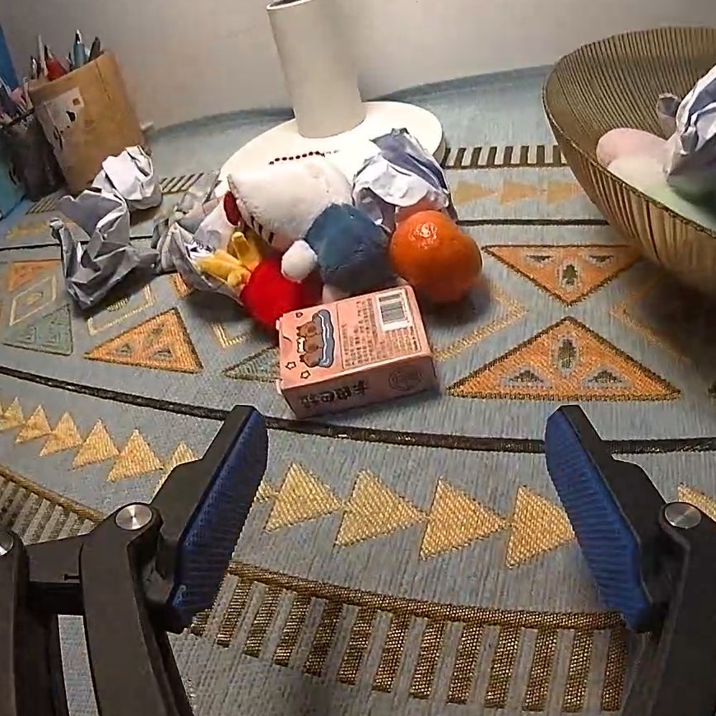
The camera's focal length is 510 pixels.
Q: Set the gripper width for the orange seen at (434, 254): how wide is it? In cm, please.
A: 4.2
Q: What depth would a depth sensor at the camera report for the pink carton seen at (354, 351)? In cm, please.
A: 18.4
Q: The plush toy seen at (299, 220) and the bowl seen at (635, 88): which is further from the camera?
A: bowl
